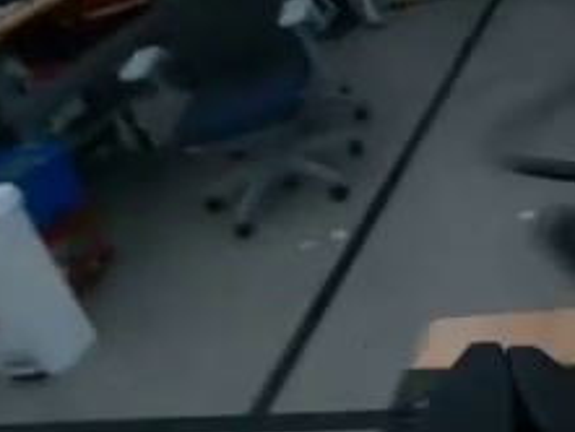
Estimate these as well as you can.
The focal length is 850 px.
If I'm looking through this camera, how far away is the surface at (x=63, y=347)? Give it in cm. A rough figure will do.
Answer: 305cm
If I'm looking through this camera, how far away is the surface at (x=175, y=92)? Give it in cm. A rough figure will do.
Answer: 361cm
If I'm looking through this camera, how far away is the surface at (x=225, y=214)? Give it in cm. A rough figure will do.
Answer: 365cm
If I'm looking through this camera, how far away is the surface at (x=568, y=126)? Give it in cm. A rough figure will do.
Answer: 308cm
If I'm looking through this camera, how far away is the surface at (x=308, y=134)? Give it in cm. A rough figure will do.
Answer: 373cm
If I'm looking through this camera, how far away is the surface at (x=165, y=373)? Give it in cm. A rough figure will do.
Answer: 272cm
